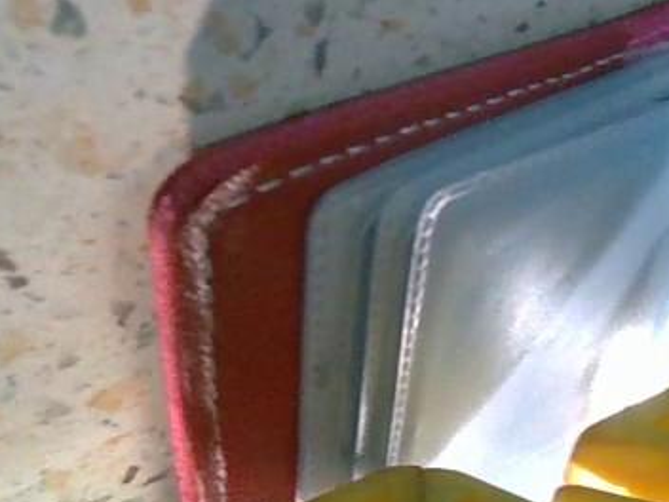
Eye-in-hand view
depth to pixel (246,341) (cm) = 6.9
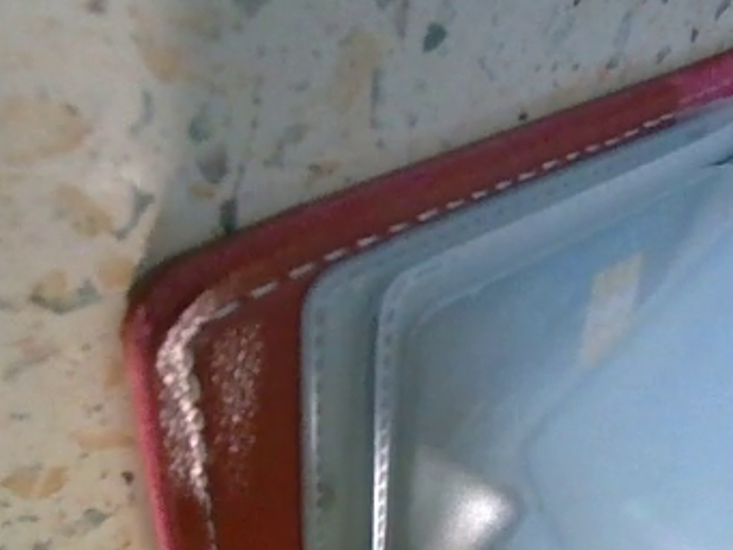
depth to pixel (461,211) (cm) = 6.5
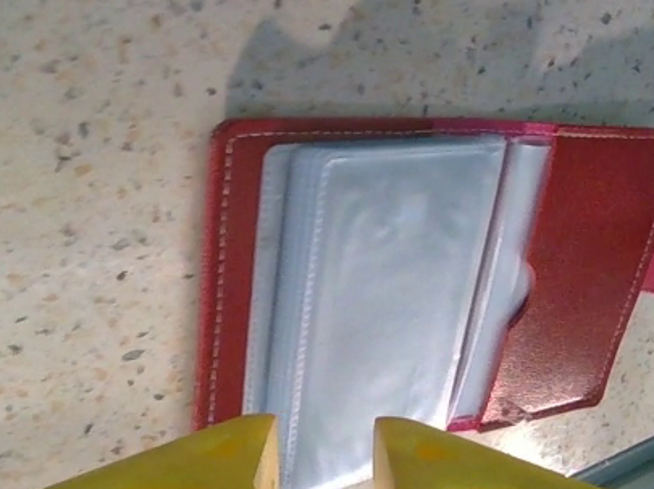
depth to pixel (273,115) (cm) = 13.3
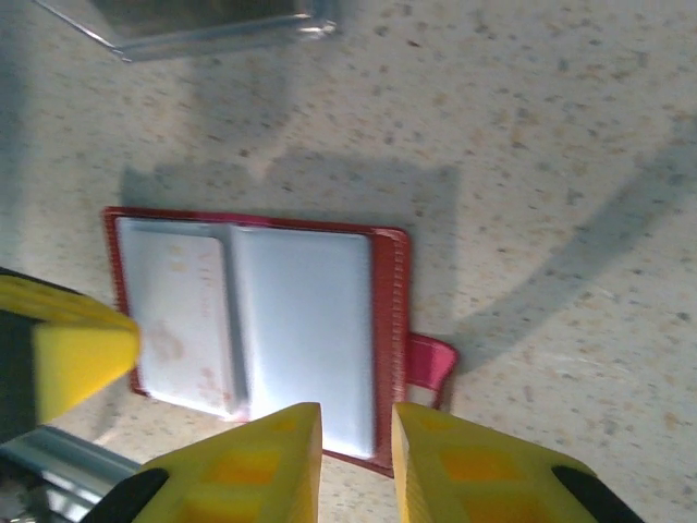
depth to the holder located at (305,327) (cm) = 17.0
